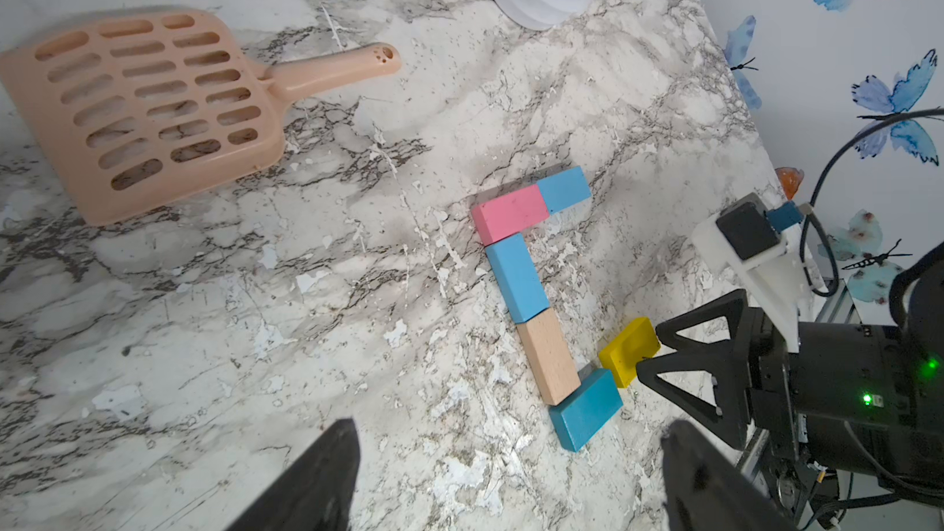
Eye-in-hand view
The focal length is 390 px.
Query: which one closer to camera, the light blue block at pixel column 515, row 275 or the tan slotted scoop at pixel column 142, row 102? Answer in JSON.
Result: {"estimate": "tan slotted scoop"}
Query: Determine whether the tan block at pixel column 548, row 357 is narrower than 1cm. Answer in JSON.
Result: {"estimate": false}
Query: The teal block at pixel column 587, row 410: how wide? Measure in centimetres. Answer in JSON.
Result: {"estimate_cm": 3.5}
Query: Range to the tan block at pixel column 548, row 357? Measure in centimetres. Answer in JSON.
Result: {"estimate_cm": 28.6}
